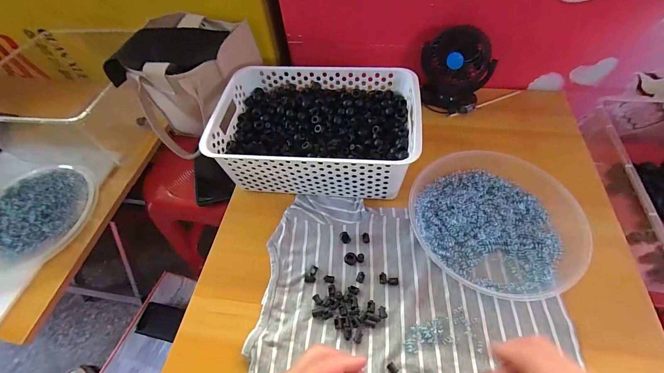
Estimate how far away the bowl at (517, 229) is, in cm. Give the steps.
Endpoints: (411, 226), (590, 226)
Physical size ≈ 25.2 cm
Apparent size = 590 - 411 = 179 px
Focal length ≈ 300 px
Depth = focal length × physical size / apparent size = 300 × 25.2 / 179 = 42.2 cm
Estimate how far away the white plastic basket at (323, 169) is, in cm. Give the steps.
Endpoints: (199, 138), (421, 140)
Physical size ≈ 36.7 cm
Apparent size = √((421 - 199)² + (140 - 138)²) = 222 px
Depth = focal length × physical size / apparent size = 300 × 36.7 / 222 = 49.6 cm
